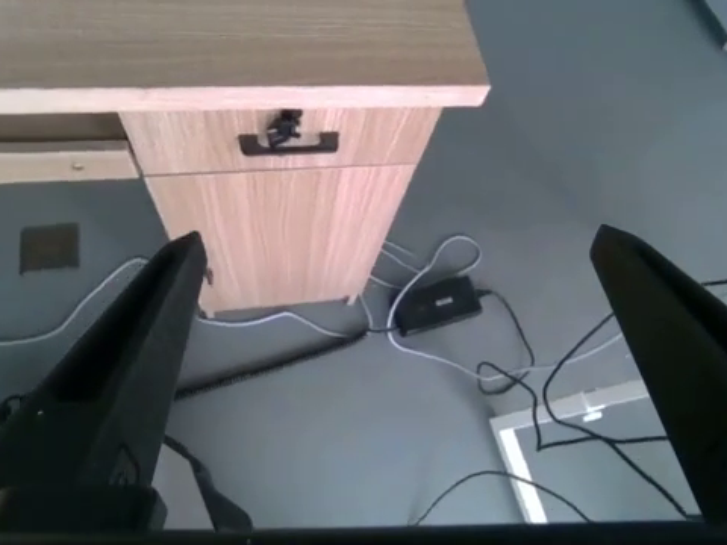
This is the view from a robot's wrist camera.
pixel [491, 305]/the black drawer handle at [287, 137] farther from lens: pixel [491, 305]
pixel [18, 150]/pixel [238, 193] farther from lens: pixel [238, 193]
pixel [85, 171]/pixel [234, 420] farther from lens: pixel [234, 420]
pixel [28, 247] depth value (millimetres): 1011
pixel [85, 171] to the black drawer handle at [287, 137] straight line (millimetres): 218
viewer distance to pixel [256, 438] (millimetres): 1011
